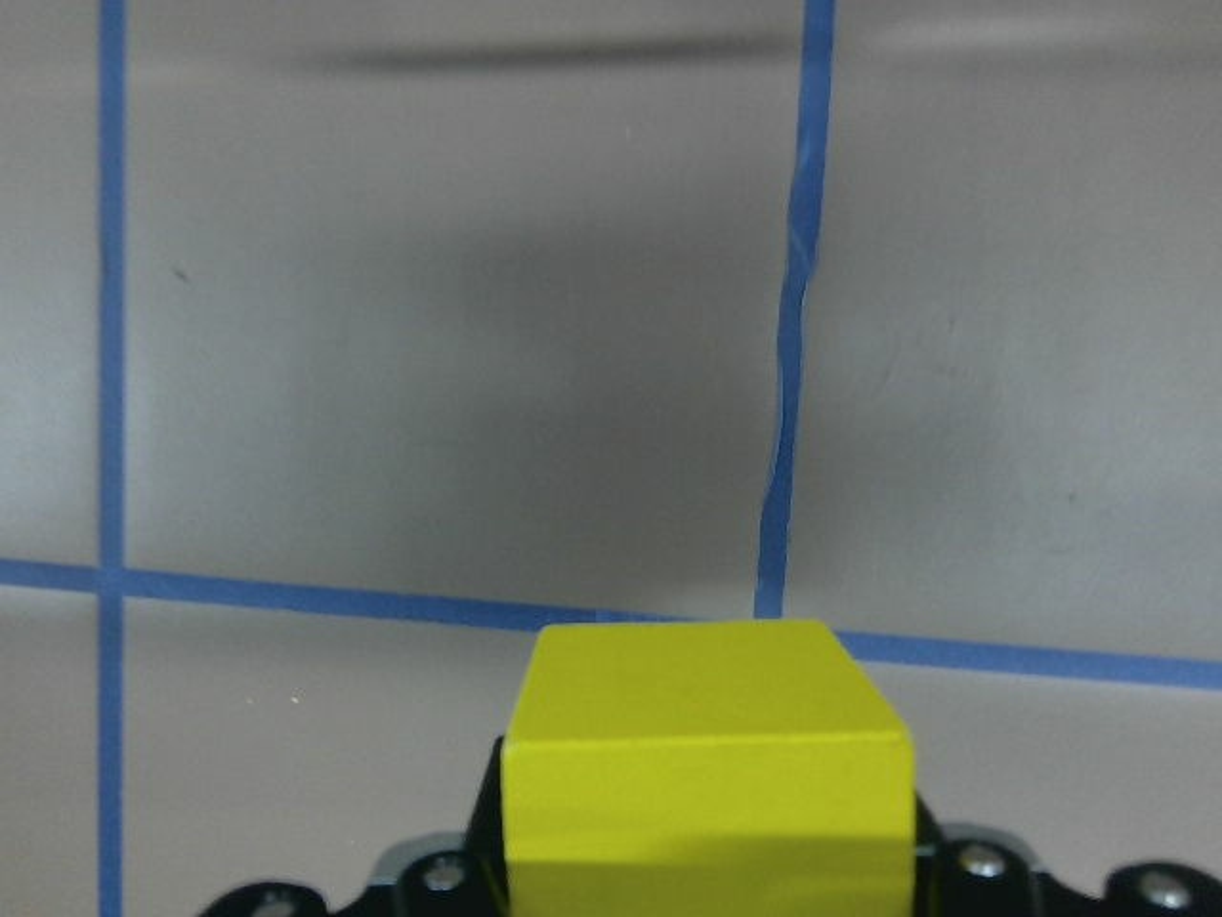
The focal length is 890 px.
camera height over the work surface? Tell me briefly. It's 31.0 cm up.
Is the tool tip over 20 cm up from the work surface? no
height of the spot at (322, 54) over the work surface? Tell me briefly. It's 0.0 cm up.
